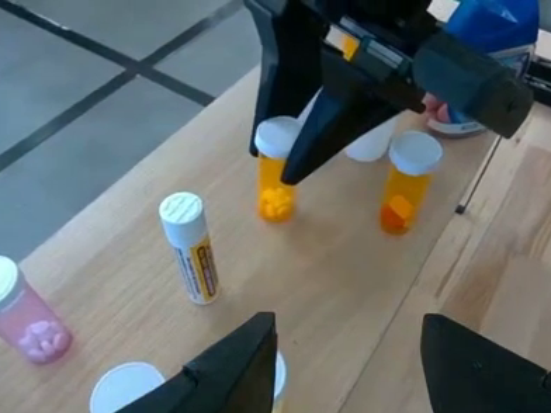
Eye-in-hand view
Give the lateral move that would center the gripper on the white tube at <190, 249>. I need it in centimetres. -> left: 6.7 cm
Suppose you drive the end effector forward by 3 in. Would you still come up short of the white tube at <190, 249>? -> yes
